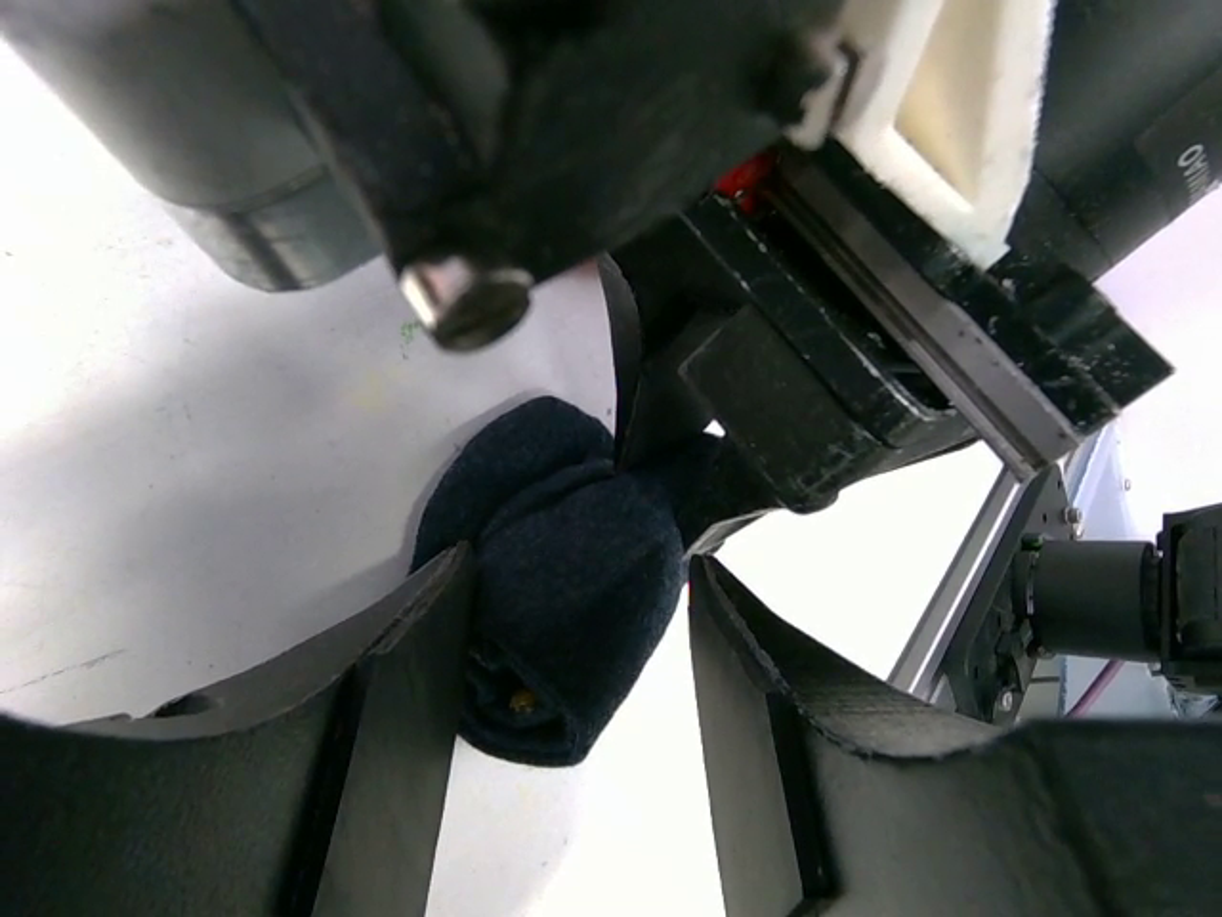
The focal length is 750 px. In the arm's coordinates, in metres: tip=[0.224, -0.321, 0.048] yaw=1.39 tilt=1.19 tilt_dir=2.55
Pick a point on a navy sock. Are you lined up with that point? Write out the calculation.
Navy sock: at (554, 640)
Where the gripper would land if lowered vertically: (540, 552)
Offset right in the image ≈ -0.003 m
Offset up in the image ≈ -0.018 m
Image right, in the arm's axes = (cos(yaw), sin(yaw)) = (cos(1.39), sin(1.39)) = (0.180, 0.984)
Image up, in the arm's axes = (-sin(yaw), cos(yaw)) = (-0.984, 0.180)
Move = offset right · image right + offset up · image up = -0.003 · (0.180, 0.984) + (-0.018) · (-0.984, 0.180) = (0.017, -0.006) m
Goal = tip + move = (0.224, -0.321) + (0.017, -0.006) = (0.241, -0.327) m
Length of the move = √(0.017² + (-0.006)²) = 0.018 m
Lined up (within 0.02 m)? 0.018 < 0.02, so yes
